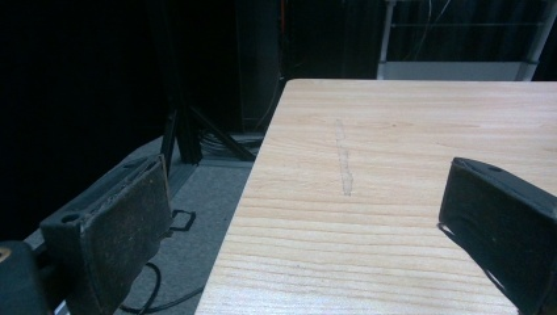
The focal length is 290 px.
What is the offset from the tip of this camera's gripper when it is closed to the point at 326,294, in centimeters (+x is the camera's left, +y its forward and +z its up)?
(-1.6, 3.7, -6.5)

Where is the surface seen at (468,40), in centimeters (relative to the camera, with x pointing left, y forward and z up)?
(-73.5, 109.7, 45.7)

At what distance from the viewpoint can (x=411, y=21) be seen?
3.561ft

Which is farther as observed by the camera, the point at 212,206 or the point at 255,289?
the point at 212,206

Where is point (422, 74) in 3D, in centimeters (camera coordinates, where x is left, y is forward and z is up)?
(-58.7, 116.0, 34.3)

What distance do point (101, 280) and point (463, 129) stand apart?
0.36 m

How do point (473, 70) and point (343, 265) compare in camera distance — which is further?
point (473, 70)

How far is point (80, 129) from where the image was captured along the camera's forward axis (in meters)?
0.89

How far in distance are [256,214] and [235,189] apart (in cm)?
88.9

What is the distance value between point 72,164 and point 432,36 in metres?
1.35

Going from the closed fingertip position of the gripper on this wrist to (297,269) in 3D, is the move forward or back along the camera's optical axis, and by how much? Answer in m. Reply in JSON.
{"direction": "forward", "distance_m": 0.051}

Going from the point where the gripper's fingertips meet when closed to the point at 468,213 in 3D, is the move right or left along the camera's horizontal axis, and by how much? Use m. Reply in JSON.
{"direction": "right", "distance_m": 0.046}

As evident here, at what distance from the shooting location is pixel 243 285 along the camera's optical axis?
0.517ft

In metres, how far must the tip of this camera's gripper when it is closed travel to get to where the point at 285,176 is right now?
0.14

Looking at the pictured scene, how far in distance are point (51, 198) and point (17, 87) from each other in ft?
1.03

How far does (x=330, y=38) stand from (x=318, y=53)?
0.07m

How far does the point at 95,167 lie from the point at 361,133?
950 millimetres

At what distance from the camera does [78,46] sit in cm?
85.0

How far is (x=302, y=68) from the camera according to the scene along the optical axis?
3.974 feet

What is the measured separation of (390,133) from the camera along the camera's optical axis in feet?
1.02

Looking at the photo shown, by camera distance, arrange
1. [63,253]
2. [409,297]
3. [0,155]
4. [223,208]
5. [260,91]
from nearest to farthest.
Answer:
[63,253] < [409,297] < [0,155] < [223,208] < [260,91]

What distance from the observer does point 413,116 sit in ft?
1.15

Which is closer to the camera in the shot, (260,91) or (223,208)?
(223,208)

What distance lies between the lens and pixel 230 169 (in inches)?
47.03

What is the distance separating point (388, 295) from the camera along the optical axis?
0.484ft

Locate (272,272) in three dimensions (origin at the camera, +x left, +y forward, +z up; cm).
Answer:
(0.4, 16.4, -6.6)

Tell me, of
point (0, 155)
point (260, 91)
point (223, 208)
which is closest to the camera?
point (0, 155)
